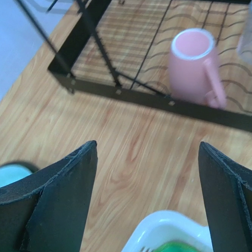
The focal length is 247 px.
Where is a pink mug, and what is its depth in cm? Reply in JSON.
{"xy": [196, 65], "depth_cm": 33.1}
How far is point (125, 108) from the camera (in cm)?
46.7
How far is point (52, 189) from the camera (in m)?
0.081
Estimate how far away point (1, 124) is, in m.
0.512
